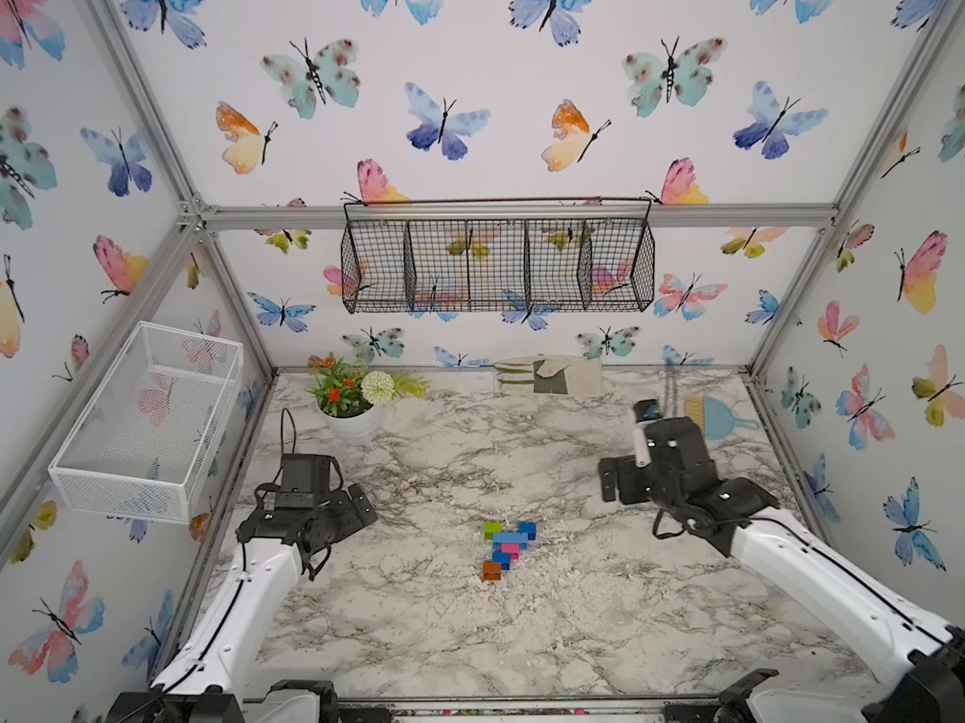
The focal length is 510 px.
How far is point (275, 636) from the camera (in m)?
0.847
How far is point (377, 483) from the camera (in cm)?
103.1
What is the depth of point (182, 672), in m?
0.426
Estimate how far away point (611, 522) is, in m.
0.980
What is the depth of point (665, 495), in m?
0.659
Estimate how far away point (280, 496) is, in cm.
64.5
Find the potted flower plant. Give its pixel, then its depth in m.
(349, 399), 0.979 m
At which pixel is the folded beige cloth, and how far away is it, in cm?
(559, 375), 122.2 cm
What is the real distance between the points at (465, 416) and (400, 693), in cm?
56.6
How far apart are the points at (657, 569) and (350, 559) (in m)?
0.554
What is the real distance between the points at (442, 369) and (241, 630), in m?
0.871
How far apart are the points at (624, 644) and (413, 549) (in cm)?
39.6
